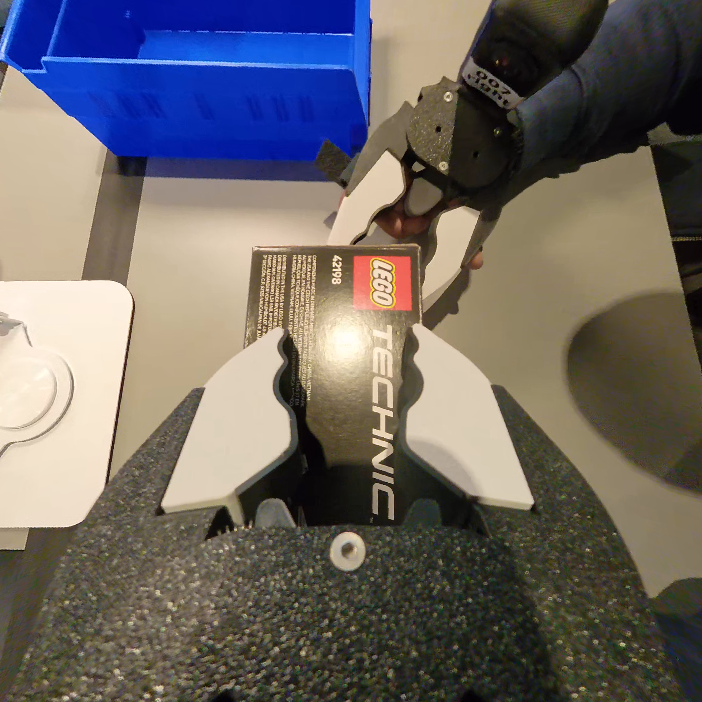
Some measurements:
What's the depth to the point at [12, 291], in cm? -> The camera is 29.7 cm from the point at [12, 291].
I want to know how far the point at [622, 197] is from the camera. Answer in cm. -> 32.1 cm or so.
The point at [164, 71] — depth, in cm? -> It's 23.6 cm away.
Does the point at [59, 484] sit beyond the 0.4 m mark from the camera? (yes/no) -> No.
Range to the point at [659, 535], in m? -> Close to 0.254 m.
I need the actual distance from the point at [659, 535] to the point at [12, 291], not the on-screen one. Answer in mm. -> Around 647 mm, point to point.
